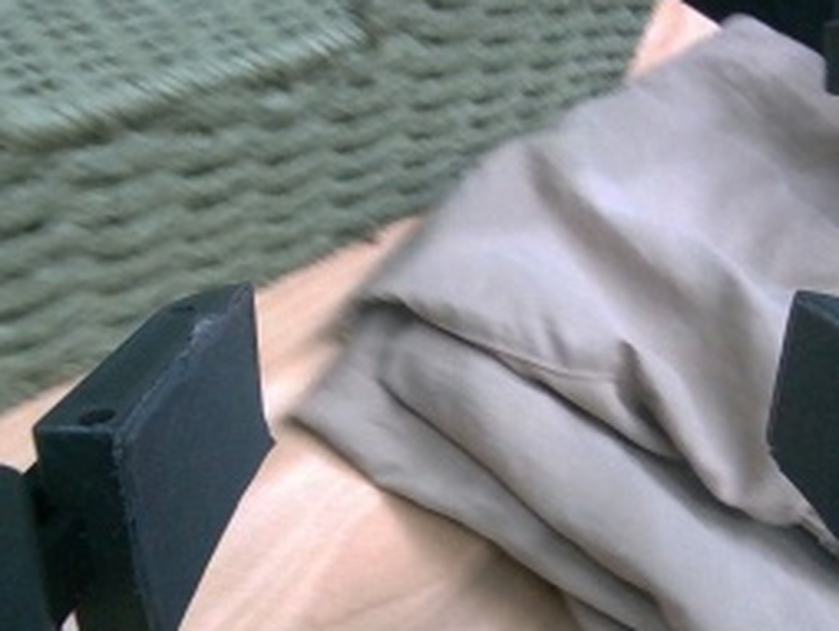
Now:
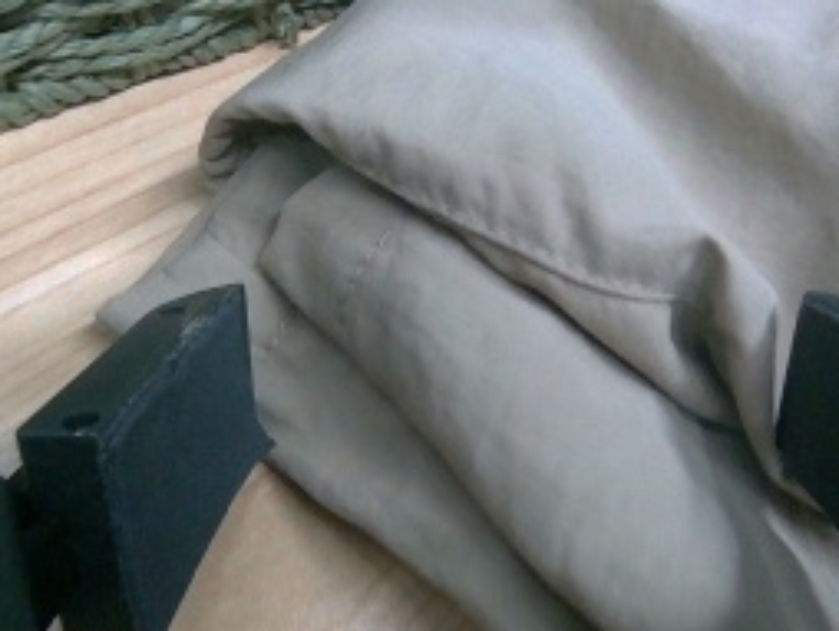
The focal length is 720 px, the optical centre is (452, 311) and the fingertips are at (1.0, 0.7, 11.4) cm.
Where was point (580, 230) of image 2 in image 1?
[555, 346]
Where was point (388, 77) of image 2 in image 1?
[448, 272]
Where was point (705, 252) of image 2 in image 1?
[624, 349]
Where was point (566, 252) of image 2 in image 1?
[550, 358]
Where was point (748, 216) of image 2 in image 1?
[657, 333]
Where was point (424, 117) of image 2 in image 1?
[469, 292]
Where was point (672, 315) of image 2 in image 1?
[616, 386]
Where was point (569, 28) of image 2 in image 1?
[546, 226]
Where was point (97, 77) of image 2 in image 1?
[269, 273]
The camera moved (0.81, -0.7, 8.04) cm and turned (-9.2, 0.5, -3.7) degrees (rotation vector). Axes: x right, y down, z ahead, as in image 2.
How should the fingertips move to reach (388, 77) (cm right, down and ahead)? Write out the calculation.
Match in image 1: (448, 272)
Lens distortion: small
Without the rotation = (448, 272) rotated by (9.2, -0.5, 3.7) degrees = (448, 154)
Parallax in y = 154 - 77 = 77 px
Pixels from centre = 154 - 311 = -157 px
Depth = (focal length * move down - pixels from centre * move ahead) / parallax = (720 * (-0.7) - (-157) * 8.04) / 77 = (-504 - (-1262.28)) / 77 = 758.28 / 77 = 9.8 cm
Right of the camera = (x - centre x) * depth / focal length = (388 - 452) * 9.8 / 720 = -0.9 cm
Down from the camera = (y - centre y) * depth / focal length = (77 - 311) * 9.8 / 720 = -3.2 cm
From the fingertips = (right, down, depth) - fingertips = (-0.9, -3.2, 9.8) - (1.0, 0.7, 11.4) = (-1.9, -3.9, -1.6) cm
Is that point where the fingertips would close? no
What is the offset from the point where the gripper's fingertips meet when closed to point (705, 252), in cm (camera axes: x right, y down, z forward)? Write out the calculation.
Match in image 1: (624, 349)
Lens distortion: small
Without the rotation = (624, 349) rotated by (9.2, -0.5, 3.7) degrees = (619, 244)
Parallax in x = 619 - 705 = -86 px
Pixels from centre = 619 - 452 = 167 px
Depth = (focal length * move right - pixels from centre * move ahead) / parallax = (720 * 0.81 - 167 * 8.04) / (-86) = (583.2 - 1342.68) / (-86) = -759.48 / (-86) = 8.8 cm
Right of the camera = (x - centre x) * depth / focal length = (705 - 452) * 8.8 / 720 = 3.1 cm
Down from the camera = (y - centre y) * depth / focal length = (252 - 311) * 8.8 / 720 = -0.7 cm
From the fingertips = (right, down, depth) - fingertips = (3.1, -0.7, 8.8) - (1.0, 0.7, 11.4) = (2.1, -1.4, -2.6) cm
Is that point where the fingertips would close? no
